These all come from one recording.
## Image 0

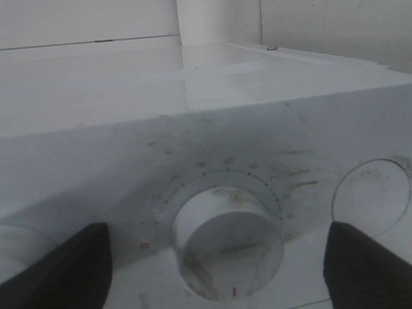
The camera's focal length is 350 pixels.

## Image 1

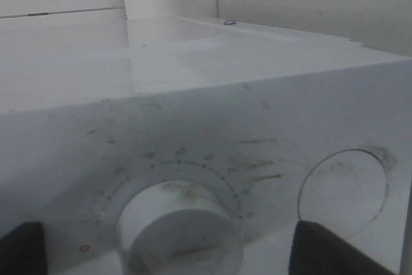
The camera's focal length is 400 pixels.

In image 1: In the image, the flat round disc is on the right.
